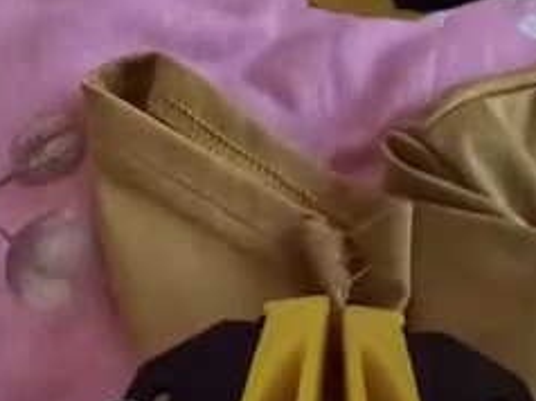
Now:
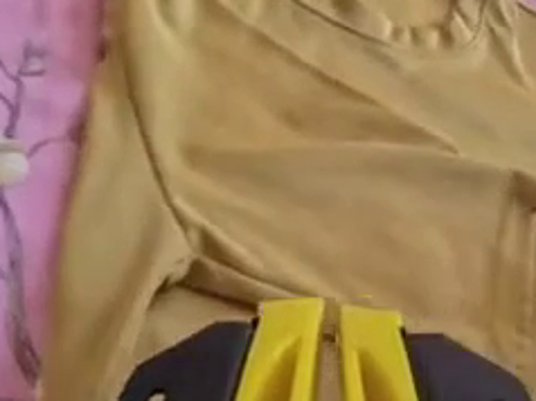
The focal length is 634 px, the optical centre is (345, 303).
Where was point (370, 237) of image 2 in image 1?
out of view
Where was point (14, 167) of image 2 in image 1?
out of view
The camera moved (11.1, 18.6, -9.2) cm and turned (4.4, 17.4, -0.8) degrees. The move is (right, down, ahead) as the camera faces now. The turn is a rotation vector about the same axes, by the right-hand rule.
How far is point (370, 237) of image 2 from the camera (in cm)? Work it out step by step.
Same point in image 1: out of view, so can't triangulate
Depth ≈ 31.4 cm
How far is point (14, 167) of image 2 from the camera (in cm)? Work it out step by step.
Same point in image 1: out of view, so can't triangulate
Depth ≈ 24.7 cm
